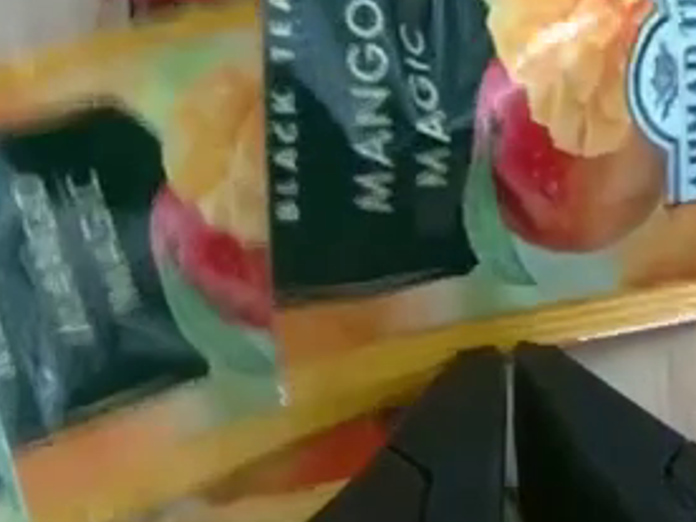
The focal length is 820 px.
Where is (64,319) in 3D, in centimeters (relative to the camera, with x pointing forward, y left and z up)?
(11.2, 3.7, -0.8)

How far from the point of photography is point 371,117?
9.4cm

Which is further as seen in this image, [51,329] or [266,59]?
[51,329]

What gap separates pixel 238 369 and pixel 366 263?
2.3 centimetres

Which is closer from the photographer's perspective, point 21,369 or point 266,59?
point 266,59

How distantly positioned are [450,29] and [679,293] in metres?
0.05

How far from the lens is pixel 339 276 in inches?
3.91

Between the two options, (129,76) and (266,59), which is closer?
(266,59)

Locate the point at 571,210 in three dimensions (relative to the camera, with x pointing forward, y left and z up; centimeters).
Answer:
(10.6, -3.0, 0.7)

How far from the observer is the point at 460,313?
10.5 cm

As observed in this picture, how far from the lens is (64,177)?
0.12 m

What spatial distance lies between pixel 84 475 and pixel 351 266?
44 millimetres

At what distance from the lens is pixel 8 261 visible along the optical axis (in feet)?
0.38

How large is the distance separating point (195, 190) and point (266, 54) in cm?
3.0

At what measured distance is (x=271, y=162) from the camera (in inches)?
3.64

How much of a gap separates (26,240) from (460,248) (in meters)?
0.06

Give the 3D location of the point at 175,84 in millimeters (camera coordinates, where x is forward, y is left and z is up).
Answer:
(119, 24, 25)

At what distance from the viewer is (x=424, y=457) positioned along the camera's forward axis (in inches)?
2.86

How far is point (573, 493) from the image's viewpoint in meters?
0.07

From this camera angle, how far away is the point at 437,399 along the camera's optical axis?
0.282ft

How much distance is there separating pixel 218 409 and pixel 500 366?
0.04m
